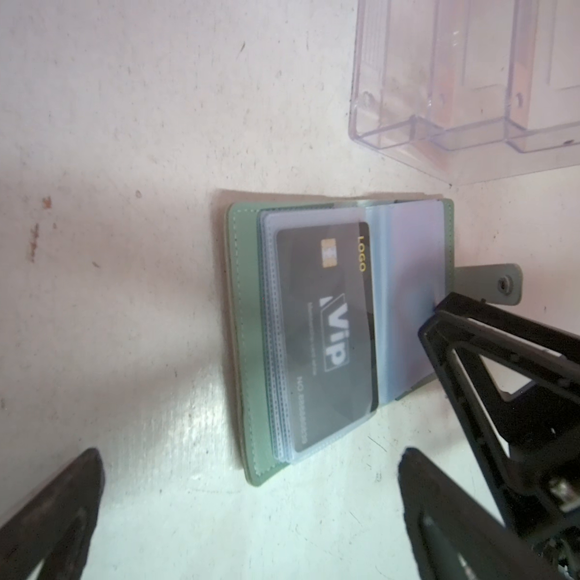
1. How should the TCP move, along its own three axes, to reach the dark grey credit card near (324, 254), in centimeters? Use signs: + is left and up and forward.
[-3.4, 3.4, 7.4]
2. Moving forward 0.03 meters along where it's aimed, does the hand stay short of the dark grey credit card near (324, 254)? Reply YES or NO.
YES.
